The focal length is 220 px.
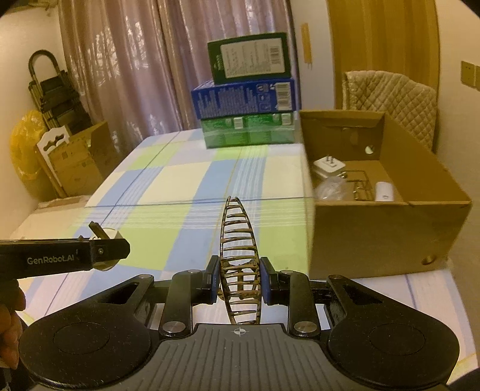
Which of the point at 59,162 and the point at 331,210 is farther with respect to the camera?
the point at 59,162

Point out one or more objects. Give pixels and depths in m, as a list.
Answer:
- white adapter [329,164]: 0.439 m
- cardboard box [375,234]: 0.212 m
- small white cylinder [385,191]: 0.363 m
- tabletop [168,180]: 0.555 m

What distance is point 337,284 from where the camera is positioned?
0.081 m

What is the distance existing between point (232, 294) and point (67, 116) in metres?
2.115

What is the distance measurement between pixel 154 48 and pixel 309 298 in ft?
5.847

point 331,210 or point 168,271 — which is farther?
point 168,271

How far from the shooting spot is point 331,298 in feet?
0.259

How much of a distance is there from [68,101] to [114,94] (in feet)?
1.619

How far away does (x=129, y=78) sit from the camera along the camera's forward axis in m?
1.383

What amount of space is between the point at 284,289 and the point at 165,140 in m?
0.816

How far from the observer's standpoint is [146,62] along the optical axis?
131.1cm

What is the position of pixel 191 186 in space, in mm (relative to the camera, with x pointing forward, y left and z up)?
(519, 113, 51)

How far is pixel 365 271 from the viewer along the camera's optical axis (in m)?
0.253

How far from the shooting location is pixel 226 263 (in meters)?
0.129

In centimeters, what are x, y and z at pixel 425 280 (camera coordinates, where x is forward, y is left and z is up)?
(22.9, -26.9, -10.4)

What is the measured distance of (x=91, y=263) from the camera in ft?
0.408

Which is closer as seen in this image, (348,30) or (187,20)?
(348,30)

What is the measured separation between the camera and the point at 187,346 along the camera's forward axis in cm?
4.9
